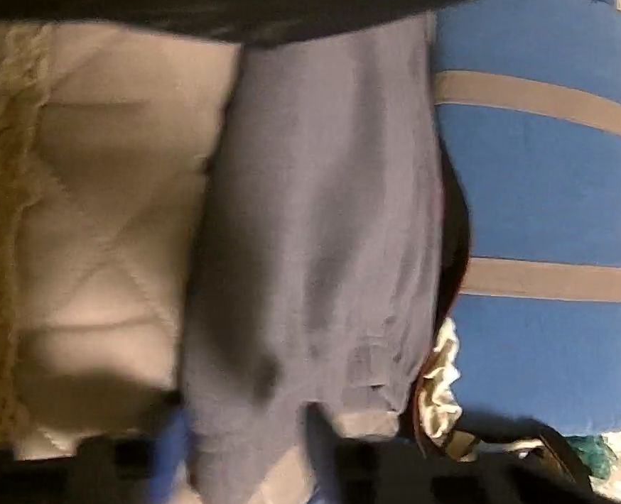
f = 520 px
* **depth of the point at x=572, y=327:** 22.0 inches
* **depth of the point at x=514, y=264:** 22.1 inches
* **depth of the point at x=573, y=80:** 22.6 inches
